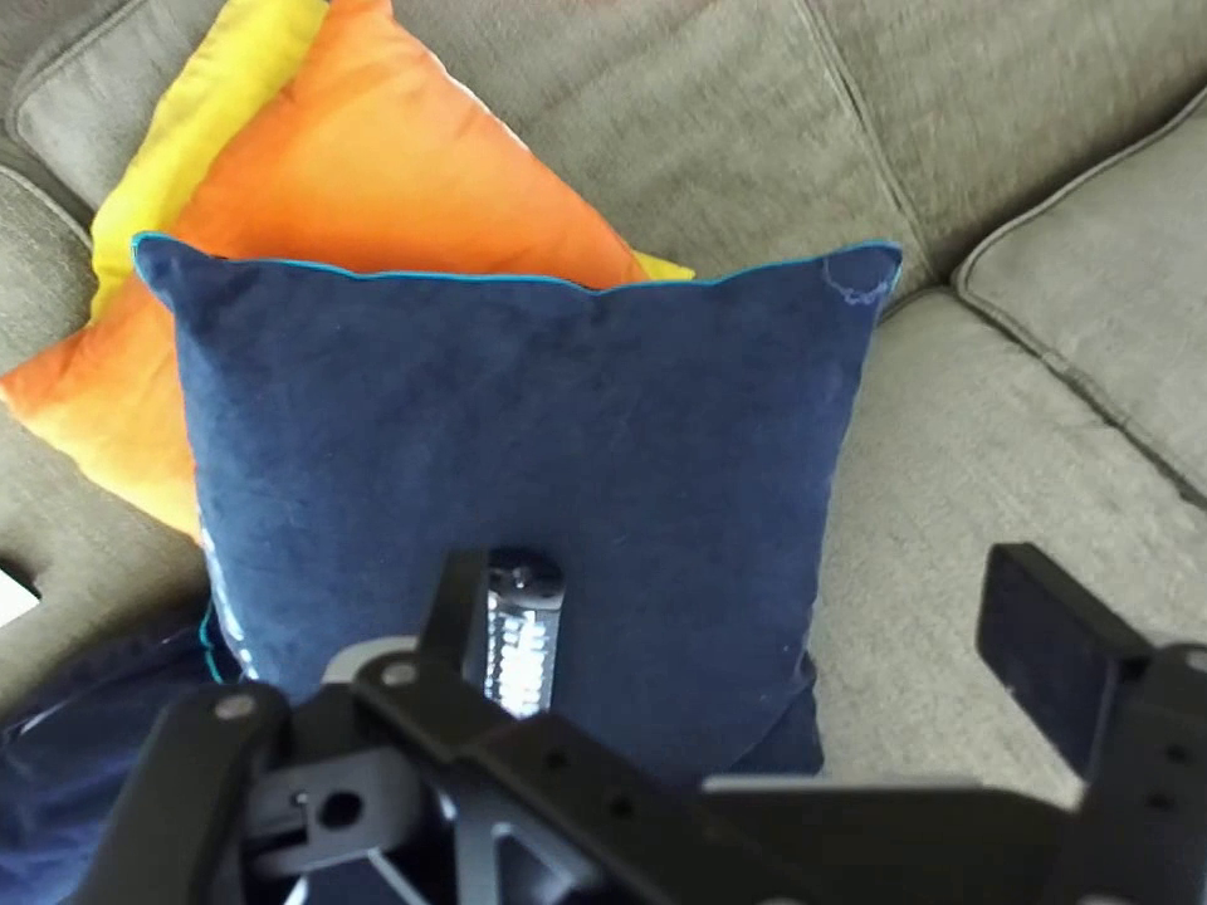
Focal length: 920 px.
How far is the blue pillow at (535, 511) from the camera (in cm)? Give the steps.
Actual size ≈ 36.5 cm
Opposite edges: (201, 508), (825, 514)
Size in the image = sqrt((825 - 201)^2 + (514 - 508)^2) = 624 px
Depth = focal length * actual size / size in the image = 920 * 36.5 / 624 = 53.8 cm
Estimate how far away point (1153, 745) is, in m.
0.093
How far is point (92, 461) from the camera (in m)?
0.637
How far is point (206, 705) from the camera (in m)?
0.106
